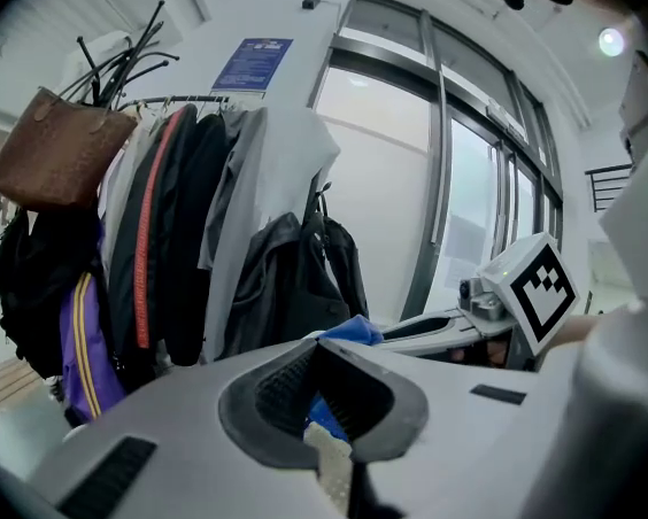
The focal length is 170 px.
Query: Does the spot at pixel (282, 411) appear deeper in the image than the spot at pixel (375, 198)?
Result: No
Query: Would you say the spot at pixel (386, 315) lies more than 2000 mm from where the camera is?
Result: No
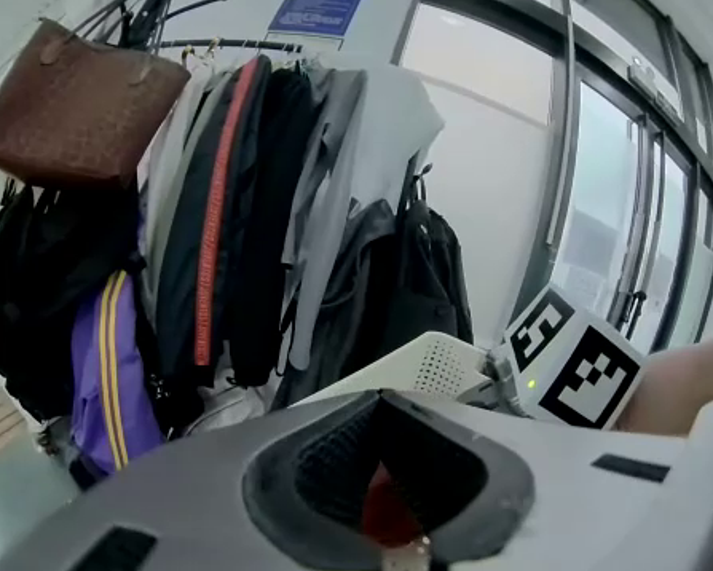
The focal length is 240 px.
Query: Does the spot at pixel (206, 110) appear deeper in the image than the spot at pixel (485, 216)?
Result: No
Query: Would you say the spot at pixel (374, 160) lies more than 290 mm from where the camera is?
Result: Yes
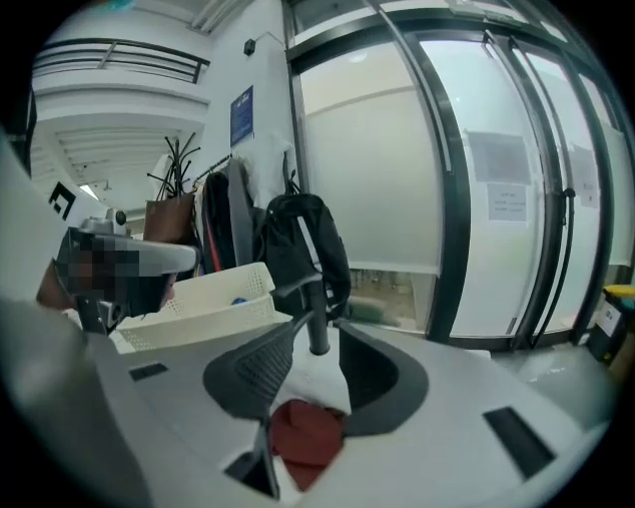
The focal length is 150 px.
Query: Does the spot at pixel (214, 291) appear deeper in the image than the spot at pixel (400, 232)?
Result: No
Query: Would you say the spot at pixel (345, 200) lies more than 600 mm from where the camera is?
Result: Yes
